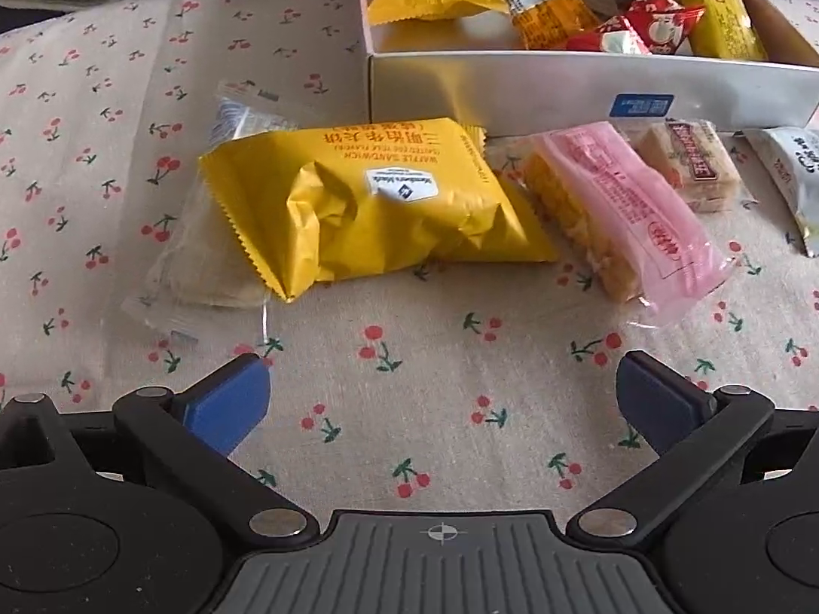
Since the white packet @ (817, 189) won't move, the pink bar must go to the right in the image to meet it.
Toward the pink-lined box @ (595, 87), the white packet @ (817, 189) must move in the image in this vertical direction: up.
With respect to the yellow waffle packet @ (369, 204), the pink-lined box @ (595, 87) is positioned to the right in the frame.
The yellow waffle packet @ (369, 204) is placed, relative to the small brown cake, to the left in this shot.
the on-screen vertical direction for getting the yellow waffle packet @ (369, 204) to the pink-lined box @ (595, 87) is up
